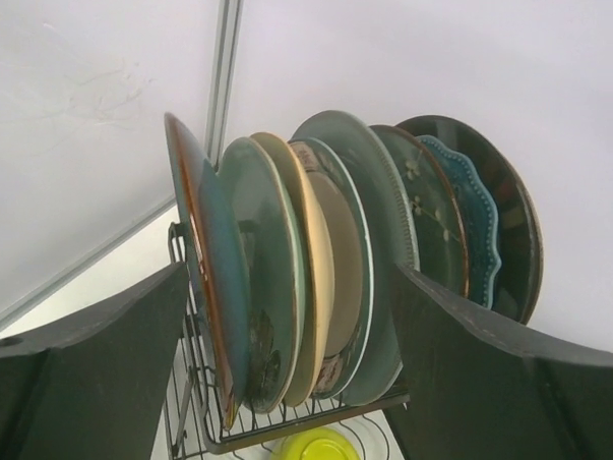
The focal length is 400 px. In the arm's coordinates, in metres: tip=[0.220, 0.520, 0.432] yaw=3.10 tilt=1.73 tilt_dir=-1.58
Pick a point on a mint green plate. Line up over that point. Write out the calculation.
Mint green plate: at (248, 173)
Going straight down, the gripper lands at: (236, 444)
Offset right in the picture: about -0.019 m, after correcting for the viewing angle (in raw pixels, the point is right of the landing spot)
Offset up in the picture: about 0.132 m
Picture right, in the arm's axes = (cos(yaw), sin(yaw)) = (cos(3.10), sin(3.10)) = (-0.999, 0.042)
Picture up, in the arm's axes = (-sin(yaw), cos(yaw)) = (-0.042, -0.999)
Move = offset right * picture right + offset up * picture up = -0.019 * (-0.999, 0.042) + 0.132 * (-0.042, -0.999) = (0.013, -0.133) m
Goal = tip + move = (0.220, 0.520) + (0.013, -0.133) = (0.233, 0.387) m
Length of the move = sqrt(0.013^2 + (-0.133)^2) = 0.134 m
Already lined up (within 0.02 m)? 0.134 >= 0.02, so no
